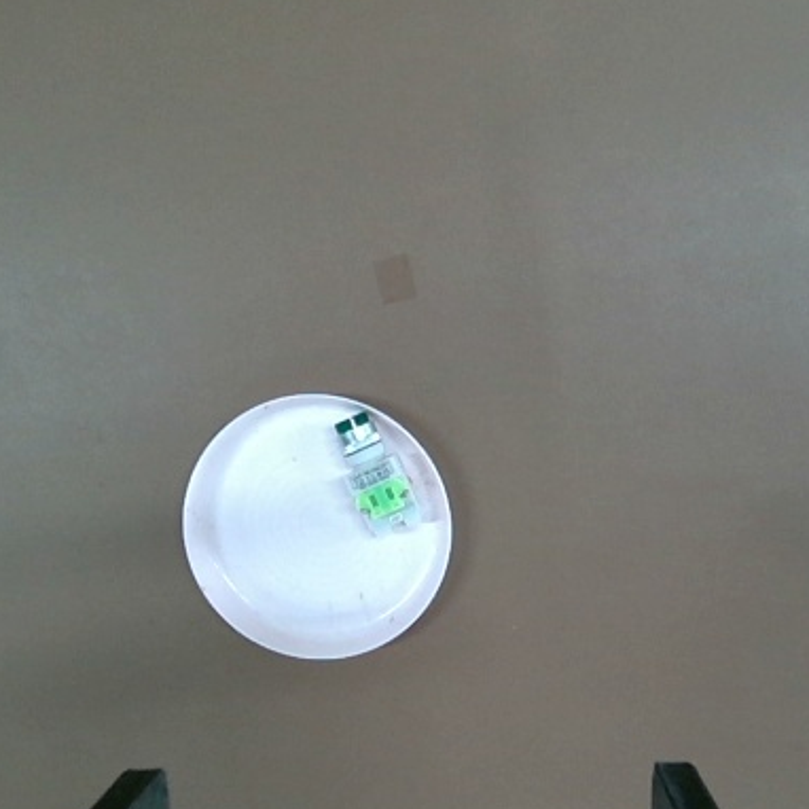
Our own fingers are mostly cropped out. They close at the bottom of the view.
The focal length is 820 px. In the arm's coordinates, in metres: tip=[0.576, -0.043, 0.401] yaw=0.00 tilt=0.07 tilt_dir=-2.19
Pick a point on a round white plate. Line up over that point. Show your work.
Round white plate: pixel (289, 564)
Spot straight below the gripper: (479, 475)
Offset right in the picture ≈ -0.136 m
Offset up in the picture ≈ -0.061 m
Picture right, in the arm's axes = (cos(yaw), sin(yaw)) = (cos(0.00), sin(0.00)) = (1.000, 0.000)
Picture up, in the arm's axes = (-sin(yaw), cos(yaw)) = (0.000, 1.000)
Move = offset right × picture right + offset up × picture up = -0.136 × (1.000, 0.000) + (-0.061) × (0.000, 1.000) = (-0.136, -0.061) m
Goal = tip + move = (0.576, -0.043) + (-0.136, -0.061) = (0.440, -0.104) m
Distance to move = √((-0.136)² + (-0.061)²) = 0.149 m
Lined up before the move (within 0.02 m)? 0.149 ≥ 0.02, so no
